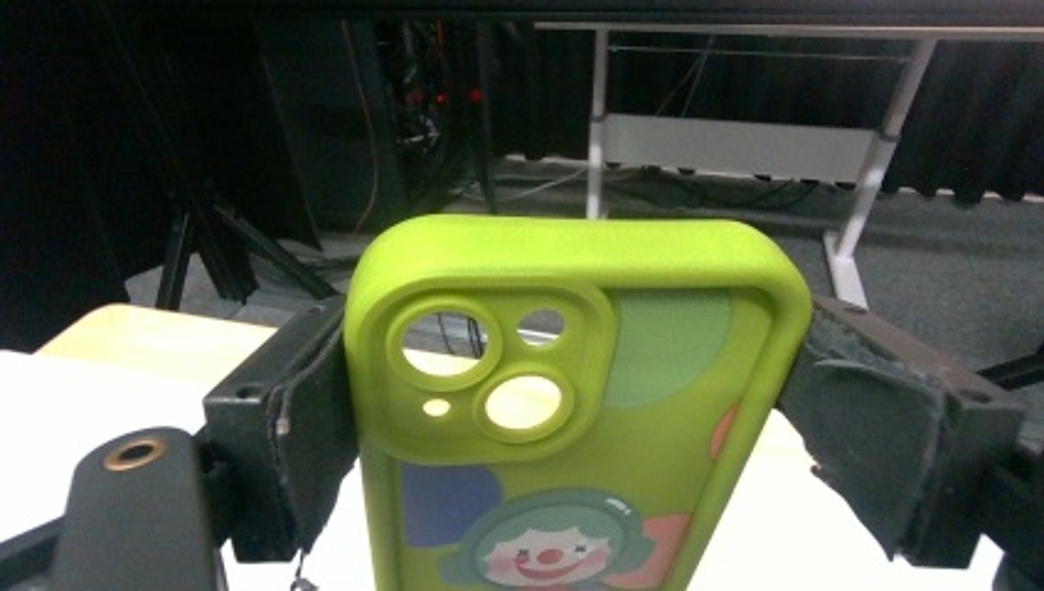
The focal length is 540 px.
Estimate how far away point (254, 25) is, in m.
1.203
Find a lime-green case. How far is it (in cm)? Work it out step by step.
Position in the image: (555, 454)
Edge pixels: (355, 403), (771, 403)
Size in pixels = 771 - 355 = 416 px
True size: about 6.7 cm
Distance = focal length * true size / size in pixels = 540 * 6.7 / 416 = 8.7 cm
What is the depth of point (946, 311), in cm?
143.2
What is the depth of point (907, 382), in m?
0.068
